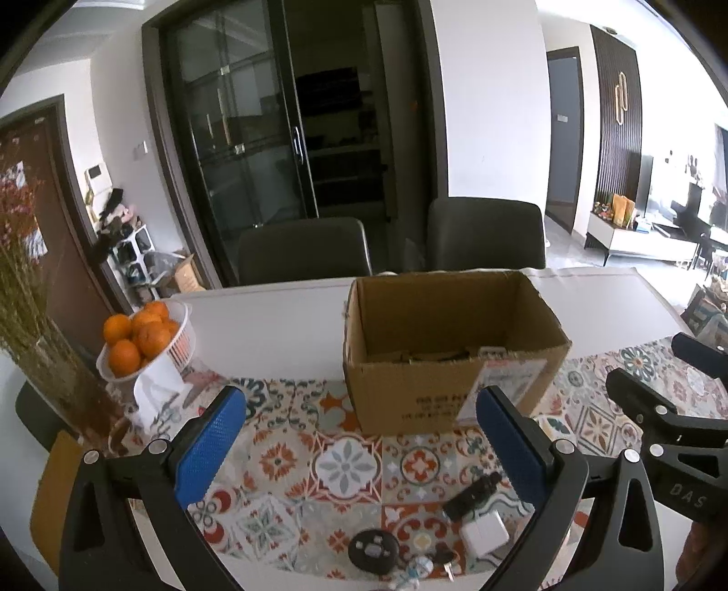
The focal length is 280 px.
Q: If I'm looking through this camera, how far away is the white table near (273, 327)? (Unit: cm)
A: The white table near (273, 327) sits about 55.0 cm away.
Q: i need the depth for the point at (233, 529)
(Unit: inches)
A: Roughly 9.5 in.
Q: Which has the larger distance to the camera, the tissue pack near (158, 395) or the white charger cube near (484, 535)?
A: The farther one is the tissue pack.
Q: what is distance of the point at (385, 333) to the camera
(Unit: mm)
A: Around 413 mm.
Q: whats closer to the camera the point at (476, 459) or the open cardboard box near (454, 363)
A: That's the open cardboard box near (454, 363).
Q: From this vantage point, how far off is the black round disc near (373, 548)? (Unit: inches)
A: It's 8.1 in away.
